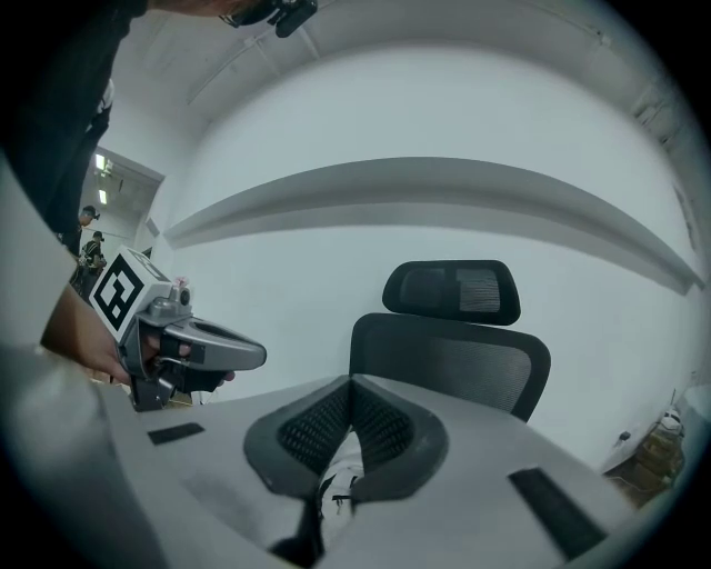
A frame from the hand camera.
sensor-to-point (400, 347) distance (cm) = 44
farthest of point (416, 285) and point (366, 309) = point (366, 309)
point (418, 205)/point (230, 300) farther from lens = point (230, 300)
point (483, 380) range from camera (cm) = 31
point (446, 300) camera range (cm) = 42
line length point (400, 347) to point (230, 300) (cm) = 87
